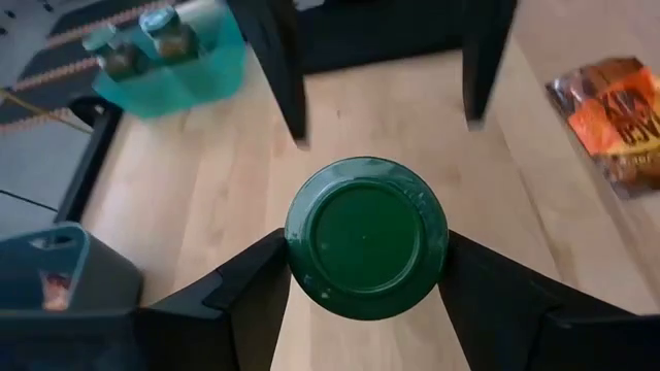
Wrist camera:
**Question:** Which way, left or right, should the green lid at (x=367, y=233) be dragged across the image to reach the blue bin at (x=60, y=250)?
**Answer:** left

**Question:** To end up at the green lid, does the blue bin at (x=60, y=250) have to move farther from the camera or closer to it?
**Answer:** closer

**Question:** Does the green lid measure wider than 2 centimeters? Answer yes or no.
**Answer:** Yes.

